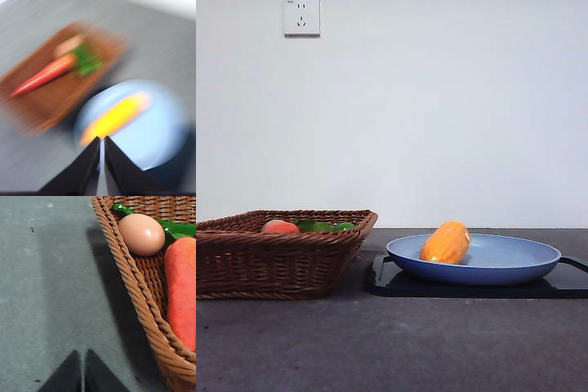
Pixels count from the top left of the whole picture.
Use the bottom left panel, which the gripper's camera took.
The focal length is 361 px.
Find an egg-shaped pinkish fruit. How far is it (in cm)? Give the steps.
Position in the image: (141, 233)
Endpoints: (133, 214), (153, 254)
Span in the image = √((153 − 133)² + (254 − 214)²) = 45 px
Physical span ≈ 5.1 cm
Depth = focal length × physical span / span in the image = 361 × 5.1 / 45 = 40.9 cm
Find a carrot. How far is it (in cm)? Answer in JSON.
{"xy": [186, 287], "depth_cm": 30.6}
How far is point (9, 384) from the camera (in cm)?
26.6
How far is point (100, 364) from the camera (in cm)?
10.6
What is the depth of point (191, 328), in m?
0.276
